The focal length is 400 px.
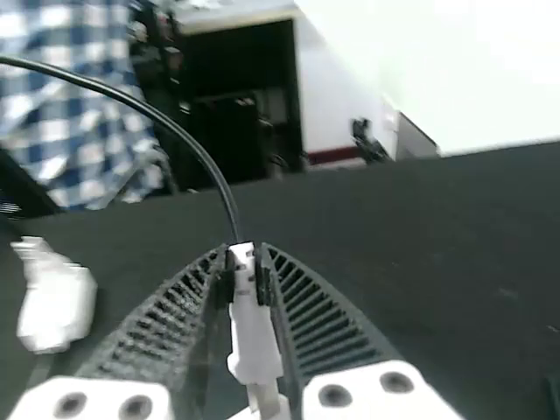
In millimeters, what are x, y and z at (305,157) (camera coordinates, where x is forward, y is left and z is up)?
(1522, -119, 177)

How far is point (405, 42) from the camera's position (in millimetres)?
1002

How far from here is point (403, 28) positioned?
99.2cm

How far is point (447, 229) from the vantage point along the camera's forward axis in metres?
0.264

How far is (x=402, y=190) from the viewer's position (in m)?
0.307

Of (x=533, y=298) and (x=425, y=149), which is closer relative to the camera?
(x=533, y=298)

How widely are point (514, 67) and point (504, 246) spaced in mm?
570

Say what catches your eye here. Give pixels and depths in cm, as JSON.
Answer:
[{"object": "white plug", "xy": [248, 331], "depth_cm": 13.6}, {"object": "checked shirt", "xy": [62, 105], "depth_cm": 65.1}]

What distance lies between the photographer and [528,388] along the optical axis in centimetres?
17.5

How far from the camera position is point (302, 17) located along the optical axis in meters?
1.304

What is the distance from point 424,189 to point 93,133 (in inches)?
23.17

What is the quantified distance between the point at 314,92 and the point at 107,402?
1.375m

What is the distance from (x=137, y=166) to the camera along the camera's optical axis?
0.752 meters

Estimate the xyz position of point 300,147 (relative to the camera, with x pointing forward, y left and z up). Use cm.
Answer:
(146.6, -9.5, 21.0)

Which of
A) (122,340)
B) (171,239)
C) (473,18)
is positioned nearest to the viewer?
(122,340)

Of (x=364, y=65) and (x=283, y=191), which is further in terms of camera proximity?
(x=364, y=65)

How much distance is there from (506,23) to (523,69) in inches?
3.36

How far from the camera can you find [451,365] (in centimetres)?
18.8
